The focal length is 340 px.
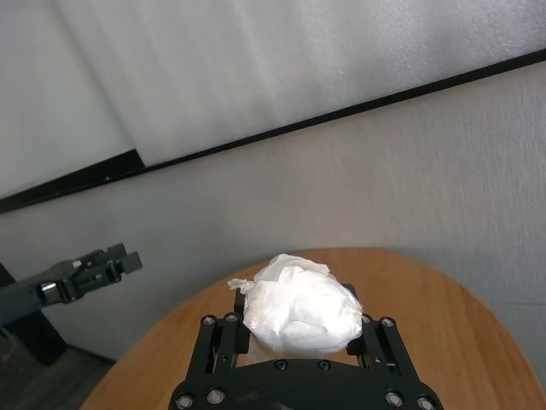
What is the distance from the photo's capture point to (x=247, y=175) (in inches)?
25.43

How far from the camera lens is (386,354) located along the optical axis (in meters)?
0.129

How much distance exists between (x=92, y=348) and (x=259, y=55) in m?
2.041

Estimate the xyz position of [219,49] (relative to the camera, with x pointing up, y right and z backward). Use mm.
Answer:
(239, -81, -508)

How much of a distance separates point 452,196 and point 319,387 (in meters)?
0.454

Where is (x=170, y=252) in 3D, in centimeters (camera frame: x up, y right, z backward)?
(-12.6, -28.5, -93.4)

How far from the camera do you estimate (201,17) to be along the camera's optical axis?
0.495 meters

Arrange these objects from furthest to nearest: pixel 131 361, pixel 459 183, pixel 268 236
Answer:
pixel 268 236
pixel 131 361
pixel 459 183

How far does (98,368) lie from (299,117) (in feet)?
6.508

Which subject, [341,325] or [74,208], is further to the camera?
[74,208]

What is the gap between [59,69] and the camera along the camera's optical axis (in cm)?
75.5

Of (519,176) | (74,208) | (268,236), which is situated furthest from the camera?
(74,208)

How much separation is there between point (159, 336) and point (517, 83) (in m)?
0.645

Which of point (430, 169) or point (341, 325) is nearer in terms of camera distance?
point (341, 325)

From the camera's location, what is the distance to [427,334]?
15.31 inches

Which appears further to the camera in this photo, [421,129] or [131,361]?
[131,361]

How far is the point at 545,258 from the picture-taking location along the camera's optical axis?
458mm

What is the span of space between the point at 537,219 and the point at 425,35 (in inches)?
11.04

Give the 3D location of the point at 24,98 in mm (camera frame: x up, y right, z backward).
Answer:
(288, -662, -886)

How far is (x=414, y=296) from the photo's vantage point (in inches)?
17.64

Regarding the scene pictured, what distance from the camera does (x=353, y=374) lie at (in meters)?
0.103

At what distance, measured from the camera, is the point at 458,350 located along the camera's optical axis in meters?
0.356

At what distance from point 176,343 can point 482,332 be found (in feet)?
1.471
